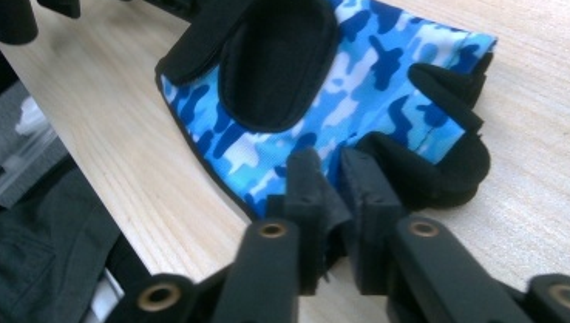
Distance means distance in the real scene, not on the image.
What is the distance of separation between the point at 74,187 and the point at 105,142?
0.140 metres

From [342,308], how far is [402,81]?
2.95 inches

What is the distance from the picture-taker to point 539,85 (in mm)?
113

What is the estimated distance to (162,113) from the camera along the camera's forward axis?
16.8 cm

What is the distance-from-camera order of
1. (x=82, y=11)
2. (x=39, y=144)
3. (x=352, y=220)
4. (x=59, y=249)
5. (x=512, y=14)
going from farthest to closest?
(x=39, y=144) → (x=59, y=249) → (x=82, y=11) → (x=512, y=14) → (x=352, y=220)

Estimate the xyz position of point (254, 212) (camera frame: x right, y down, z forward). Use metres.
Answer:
(-0.010, 0.017, 0.113)

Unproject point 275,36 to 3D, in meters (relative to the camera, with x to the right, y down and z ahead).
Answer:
(-0.003, -0.047, 0.124)

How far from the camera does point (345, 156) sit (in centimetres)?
8.7

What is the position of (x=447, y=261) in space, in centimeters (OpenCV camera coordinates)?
(2.8, 1.7, 5.7)

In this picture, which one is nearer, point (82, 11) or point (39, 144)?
point (82, 11)

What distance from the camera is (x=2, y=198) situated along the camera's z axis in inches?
45.35

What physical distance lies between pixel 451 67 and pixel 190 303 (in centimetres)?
9.8

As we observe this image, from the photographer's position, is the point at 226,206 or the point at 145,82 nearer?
the point at 226,206

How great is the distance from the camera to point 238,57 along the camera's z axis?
12.4cm

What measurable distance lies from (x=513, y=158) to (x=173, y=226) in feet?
0.423

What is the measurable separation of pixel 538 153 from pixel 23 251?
33.8 cm

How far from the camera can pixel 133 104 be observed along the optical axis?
178mm

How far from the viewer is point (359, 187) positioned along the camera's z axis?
74 mm

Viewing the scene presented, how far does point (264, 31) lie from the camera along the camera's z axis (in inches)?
4.91

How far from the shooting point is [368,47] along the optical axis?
0.362 feet

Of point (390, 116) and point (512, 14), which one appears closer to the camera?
point (390, 116)

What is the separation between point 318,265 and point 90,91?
7.08 inches

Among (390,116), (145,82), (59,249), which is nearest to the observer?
(390,116)
